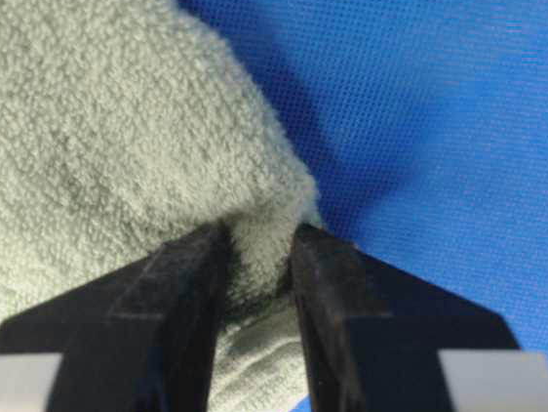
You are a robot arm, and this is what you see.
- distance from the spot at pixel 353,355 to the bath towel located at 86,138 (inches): 3.3
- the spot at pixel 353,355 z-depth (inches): 3.2
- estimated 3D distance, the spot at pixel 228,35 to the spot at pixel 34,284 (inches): 2.9
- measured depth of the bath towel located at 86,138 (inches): 5.4
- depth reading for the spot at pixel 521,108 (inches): 6.0
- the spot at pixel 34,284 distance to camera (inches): 5.8
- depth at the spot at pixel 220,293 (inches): 5.7
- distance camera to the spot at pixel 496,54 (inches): 5.8
